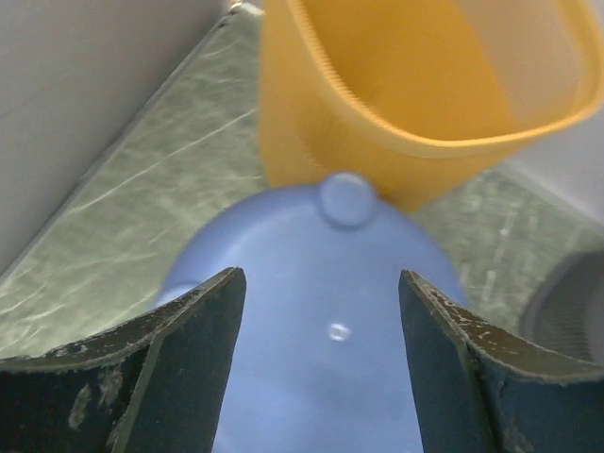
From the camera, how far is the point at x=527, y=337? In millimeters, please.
513 millimeters.
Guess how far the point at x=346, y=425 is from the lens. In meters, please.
Its depth is about 0.206 meters.
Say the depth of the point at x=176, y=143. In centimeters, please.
I'd say 52.6 centimeters.
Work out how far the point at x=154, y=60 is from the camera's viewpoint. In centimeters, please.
51.1 centimeters from the camera.
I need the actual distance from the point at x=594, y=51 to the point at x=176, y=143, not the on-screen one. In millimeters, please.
roughly 449 millimeters
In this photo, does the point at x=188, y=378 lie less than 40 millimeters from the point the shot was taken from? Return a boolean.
False
